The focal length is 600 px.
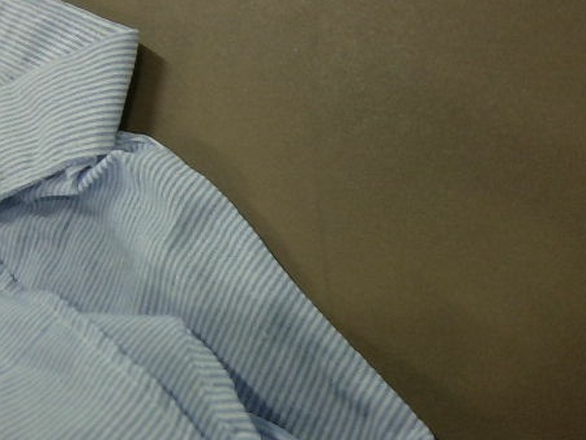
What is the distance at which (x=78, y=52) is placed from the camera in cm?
20.7

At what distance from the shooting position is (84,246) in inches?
7.96

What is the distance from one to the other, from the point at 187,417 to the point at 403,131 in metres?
0.100

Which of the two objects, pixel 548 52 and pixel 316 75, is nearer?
pixel 548 52

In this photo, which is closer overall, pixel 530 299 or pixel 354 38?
pixel 530 299

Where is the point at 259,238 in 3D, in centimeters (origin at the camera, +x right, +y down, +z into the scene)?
(-1.0, 0.6, 18.2)

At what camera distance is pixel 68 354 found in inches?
6.56

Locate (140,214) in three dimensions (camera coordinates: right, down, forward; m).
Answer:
(-0.049, -0.002, 0.194)

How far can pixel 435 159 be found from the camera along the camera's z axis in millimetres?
173

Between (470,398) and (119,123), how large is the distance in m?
0.138

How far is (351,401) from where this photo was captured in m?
0.164

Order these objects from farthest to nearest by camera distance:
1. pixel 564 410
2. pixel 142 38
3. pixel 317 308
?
pixel 142 38, pixel 317 308, pixel 564 410

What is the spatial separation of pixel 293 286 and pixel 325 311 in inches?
0.49

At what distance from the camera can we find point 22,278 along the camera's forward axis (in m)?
0.207

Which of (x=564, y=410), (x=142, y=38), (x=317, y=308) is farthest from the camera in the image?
(x=142, y=38)

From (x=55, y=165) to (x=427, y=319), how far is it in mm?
129

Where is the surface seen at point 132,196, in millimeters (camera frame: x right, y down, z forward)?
(-52, -8, 195)

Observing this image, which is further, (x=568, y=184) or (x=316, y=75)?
(x=316, y=75)

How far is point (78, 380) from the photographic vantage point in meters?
0.159

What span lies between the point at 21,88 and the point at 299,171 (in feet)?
0.355

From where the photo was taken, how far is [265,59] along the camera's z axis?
0.201m

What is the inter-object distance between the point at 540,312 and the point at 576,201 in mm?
30

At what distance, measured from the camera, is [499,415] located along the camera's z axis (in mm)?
156
